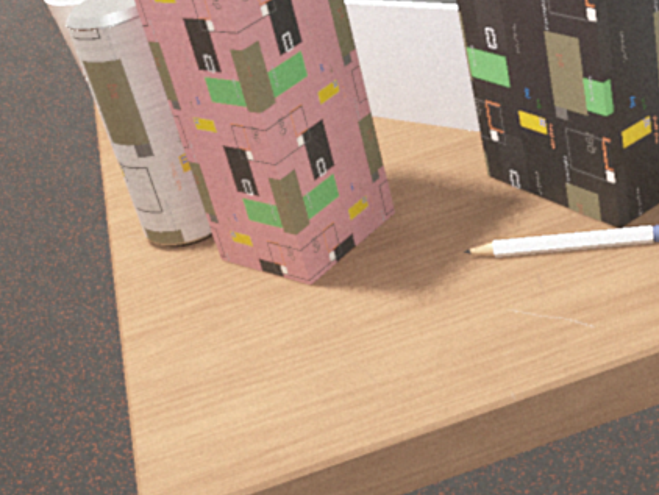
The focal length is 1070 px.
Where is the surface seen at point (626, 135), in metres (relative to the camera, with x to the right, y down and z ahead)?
(0.133, -0.050, 0.480)

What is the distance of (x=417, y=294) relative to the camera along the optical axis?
0.493m

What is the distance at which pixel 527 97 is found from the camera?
0.509 m

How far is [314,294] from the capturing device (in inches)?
20.19

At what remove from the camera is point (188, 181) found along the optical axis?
56.1 centimetres

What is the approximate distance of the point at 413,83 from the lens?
2.068ft

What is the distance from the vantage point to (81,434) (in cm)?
166.2

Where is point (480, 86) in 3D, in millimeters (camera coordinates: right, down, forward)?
(75, -80, 536)

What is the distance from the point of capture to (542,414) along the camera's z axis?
426 mm

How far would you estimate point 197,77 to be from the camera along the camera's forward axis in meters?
0.488

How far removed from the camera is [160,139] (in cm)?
54.5

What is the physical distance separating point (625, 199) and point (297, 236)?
0.152 meters

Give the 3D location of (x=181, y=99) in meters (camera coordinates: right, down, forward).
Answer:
(-0.070, -0.070, 0.505)
